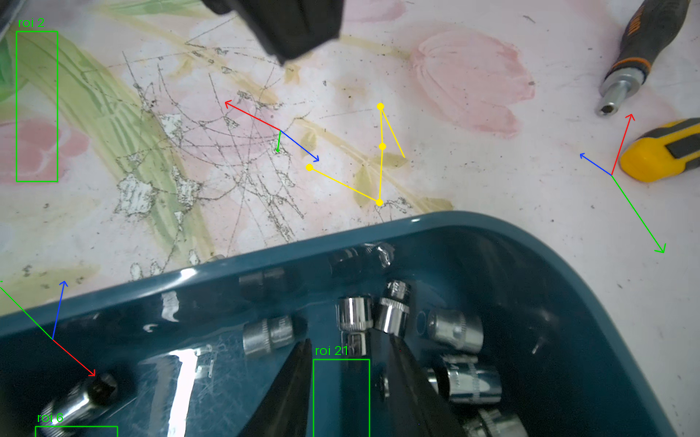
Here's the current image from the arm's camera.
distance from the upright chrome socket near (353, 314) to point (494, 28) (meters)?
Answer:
0.277
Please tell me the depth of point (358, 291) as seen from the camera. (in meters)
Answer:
0.136
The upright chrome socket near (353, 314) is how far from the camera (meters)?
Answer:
0.122
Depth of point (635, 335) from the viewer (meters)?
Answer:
0.147
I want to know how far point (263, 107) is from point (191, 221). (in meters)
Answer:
0.092
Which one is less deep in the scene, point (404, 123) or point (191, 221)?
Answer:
point (191, 221)
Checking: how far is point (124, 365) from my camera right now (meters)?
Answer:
0.119
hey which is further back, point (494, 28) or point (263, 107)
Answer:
point (494, 28)
